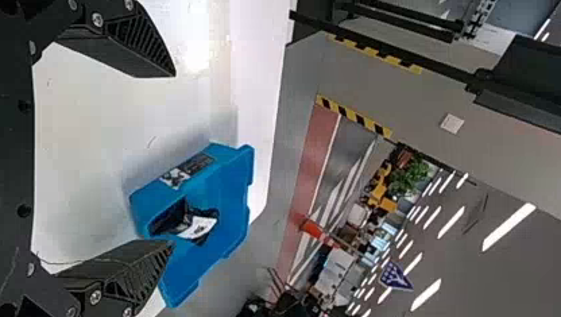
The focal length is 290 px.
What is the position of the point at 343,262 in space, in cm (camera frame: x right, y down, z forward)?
(162.3, 269.3, 755.0)

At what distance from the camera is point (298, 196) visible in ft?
13.353

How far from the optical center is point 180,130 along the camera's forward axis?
18.36 inches

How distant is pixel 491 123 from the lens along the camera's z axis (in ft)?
6.681

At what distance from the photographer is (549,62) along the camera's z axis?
121.6 cm

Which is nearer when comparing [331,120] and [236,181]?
[236,181]

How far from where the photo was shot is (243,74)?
1.727ft

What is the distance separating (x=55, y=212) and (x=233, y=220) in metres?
0.386

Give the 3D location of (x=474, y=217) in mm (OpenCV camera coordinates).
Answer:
(3692, 1134, 5536)

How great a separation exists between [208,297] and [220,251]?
2.851 m

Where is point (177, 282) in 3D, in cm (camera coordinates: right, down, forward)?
(-21.3, 25.6, 59.8)

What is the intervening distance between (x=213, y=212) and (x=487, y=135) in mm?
2236

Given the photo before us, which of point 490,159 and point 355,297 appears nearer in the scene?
point 490,159

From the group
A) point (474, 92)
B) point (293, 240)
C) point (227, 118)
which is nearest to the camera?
point (227, 118)

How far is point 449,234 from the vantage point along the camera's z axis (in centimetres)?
612.3

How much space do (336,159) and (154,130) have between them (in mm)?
4393

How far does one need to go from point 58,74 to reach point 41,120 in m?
0.051

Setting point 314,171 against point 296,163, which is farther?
point 314,171

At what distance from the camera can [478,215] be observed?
5425mm

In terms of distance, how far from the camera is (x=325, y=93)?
273.5cm

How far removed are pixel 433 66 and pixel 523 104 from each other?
42.6cm

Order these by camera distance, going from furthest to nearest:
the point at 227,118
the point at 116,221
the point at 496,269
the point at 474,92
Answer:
1. the point at 496,269
2. the point at 474,92
3. the point at 227,118
4. the point at 116,221

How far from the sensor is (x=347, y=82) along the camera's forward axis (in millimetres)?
2545
